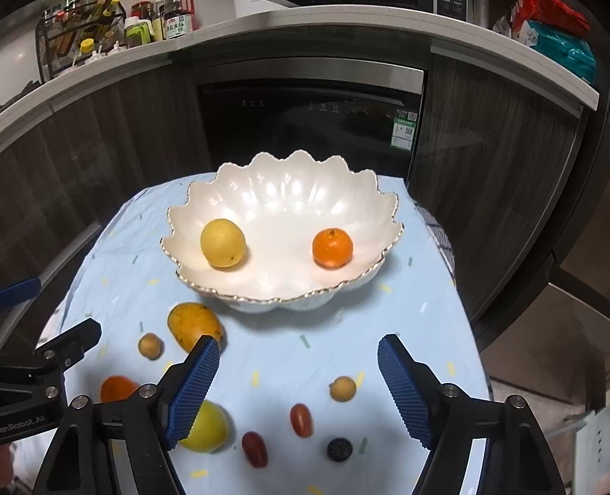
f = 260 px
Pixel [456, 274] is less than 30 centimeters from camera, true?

no

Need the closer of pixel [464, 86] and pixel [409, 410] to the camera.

pixel [409, 410]

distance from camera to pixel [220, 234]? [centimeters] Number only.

28.4

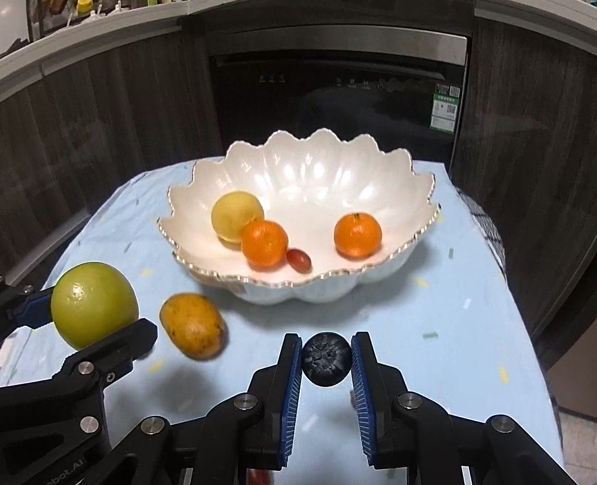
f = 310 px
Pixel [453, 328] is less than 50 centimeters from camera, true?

yes

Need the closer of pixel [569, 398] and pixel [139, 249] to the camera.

pixel [139, 249]

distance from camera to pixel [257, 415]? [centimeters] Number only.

7.2

